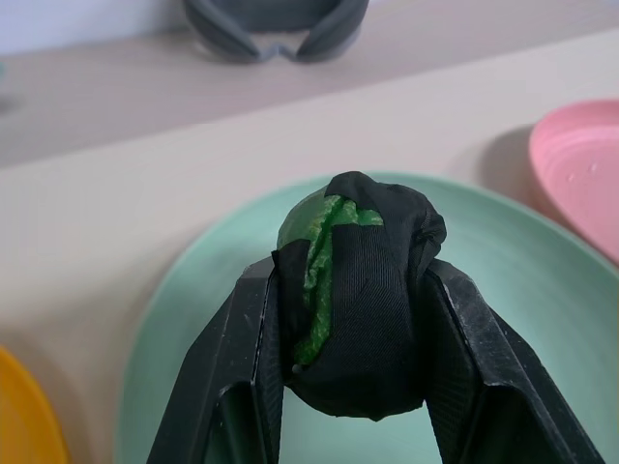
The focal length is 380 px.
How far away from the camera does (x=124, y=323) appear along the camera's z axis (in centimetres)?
15.3

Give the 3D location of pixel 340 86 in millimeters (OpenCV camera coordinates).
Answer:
(25, -119, 307)

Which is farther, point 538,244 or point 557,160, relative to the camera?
point 557,160

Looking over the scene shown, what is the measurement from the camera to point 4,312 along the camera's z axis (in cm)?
15.6

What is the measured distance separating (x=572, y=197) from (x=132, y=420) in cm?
23.5

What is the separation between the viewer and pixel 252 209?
17.8 centimetres

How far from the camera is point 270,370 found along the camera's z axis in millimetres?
66

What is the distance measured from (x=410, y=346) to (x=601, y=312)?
0.128m

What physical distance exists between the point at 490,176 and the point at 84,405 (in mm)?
230

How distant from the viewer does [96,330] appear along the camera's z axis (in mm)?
151

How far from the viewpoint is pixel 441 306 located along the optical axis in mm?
69

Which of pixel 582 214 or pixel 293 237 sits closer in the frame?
pixel 293 237

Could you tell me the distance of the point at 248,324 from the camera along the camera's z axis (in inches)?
2.61

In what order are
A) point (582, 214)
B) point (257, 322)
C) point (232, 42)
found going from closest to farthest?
point (257, 322), point (582, 214), point (232, 42)

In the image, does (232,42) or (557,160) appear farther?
(232,42)

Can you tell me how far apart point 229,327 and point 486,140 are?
24.4 cm

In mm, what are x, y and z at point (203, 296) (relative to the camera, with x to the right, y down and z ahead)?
(-43, 25, 153)

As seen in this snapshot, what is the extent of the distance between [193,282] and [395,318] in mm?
105

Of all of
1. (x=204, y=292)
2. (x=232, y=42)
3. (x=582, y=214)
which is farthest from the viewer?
(x=232, y=42)

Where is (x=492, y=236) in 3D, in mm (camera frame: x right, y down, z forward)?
(89, 1, 184)

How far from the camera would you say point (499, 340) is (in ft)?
0.208

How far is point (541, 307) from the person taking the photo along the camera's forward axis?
162mm

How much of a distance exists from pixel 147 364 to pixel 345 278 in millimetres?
91
